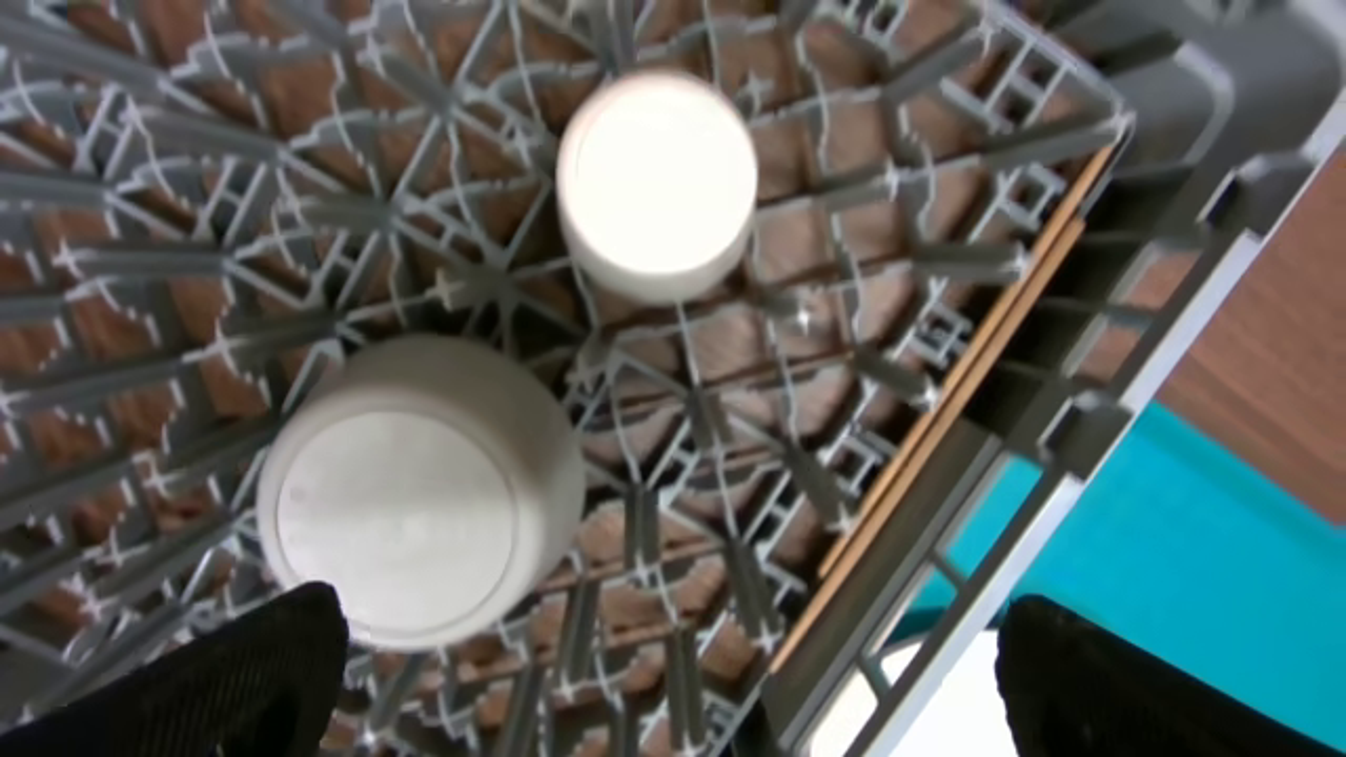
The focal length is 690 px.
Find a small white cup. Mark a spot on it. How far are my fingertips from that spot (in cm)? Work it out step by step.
Where the fingertips would meet: at (667, 622), depth ≈ 9.5 cm
Small white cup: at (423, 482), depth ≈ 22.6 cm
Forward = object depth - fingertip depth = 22.6 - 9.5 = 13.1 cm
Right of the fingertips ≈ -8.2 cm
Down from the fingertips ≈ 0.0 cm
Total distance = √(forward² + right² + down²) = √(13.1² + (-8.2)² + 0.0²) = 15.5 cm
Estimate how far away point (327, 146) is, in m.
0.284
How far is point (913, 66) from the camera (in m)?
0.252
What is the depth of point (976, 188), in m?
0.302
